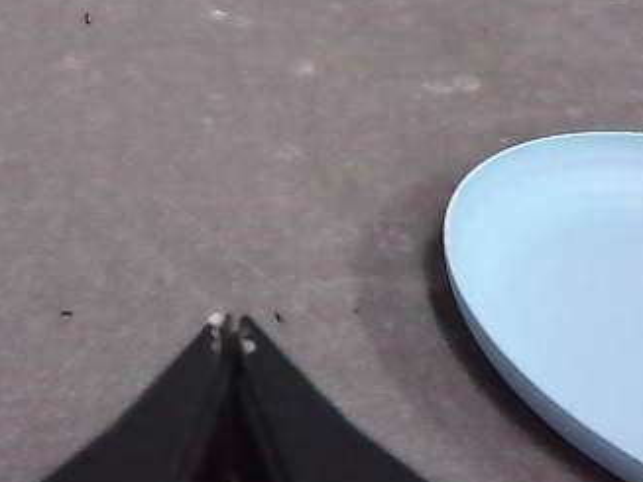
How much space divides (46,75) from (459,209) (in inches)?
8.50

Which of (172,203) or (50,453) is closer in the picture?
(50,453)

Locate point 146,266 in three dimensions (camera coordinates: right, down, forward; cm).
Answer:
(-6.4, 1.0, 32.2)

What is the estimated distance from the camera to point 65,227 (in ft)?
1.095

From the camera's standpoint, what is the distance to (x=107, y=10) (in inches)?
19.59

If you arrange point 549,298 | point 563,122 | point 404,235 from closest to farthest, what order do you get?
point 549,298, point 404,235, point 563,122

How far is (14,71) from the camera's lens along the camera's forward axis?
425 mm

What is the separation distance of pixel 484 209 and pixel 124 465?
0.927 ft

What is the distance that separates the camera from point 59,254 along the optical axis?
321mm

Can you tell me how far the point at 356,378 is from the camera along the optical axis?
29.4 centimetres

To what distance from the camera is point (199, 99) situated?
427 mm

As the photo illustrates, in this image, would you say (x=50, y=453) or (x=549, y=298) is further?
(x=549, y=298)

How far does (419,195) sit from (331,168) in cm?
4.0

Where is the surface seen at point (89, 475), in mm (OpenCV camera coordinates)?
(-22, 23, 87)

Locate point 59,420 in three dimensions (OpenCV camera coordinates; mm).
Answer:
(-77, 53, 263)

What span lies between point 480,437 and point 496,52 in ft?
0.952

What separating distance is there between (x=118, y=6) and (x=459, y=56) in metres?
0.197

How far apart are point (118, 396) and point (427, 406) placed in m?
0.096

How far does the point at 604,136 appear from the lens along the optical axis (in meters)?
0.396

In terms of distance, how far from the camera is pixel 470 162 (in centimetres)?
41.3

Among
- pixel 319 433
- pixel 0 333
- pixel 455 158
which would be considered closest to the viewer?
pixel 319 433

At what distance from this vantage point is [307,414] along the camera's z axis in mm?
101
